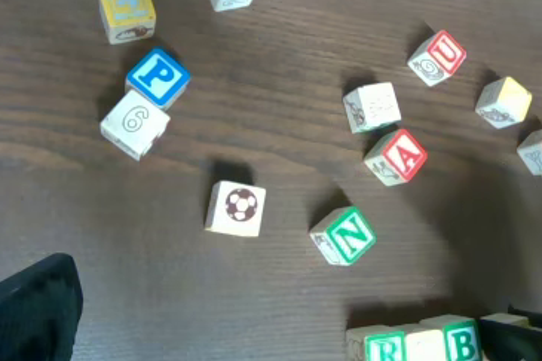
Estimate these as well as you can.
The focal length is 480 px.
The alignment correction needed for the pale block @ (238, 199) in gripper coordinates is 4.5 cm to the left and 11.1 cm down.
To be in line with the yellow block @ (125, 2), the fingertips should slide 11.9 cm to the left.
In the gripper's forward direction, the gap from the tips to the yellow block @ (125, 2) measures 24.0 cm.
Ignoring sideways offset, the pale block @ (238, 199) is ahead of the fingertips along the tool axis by 17.8 cm.
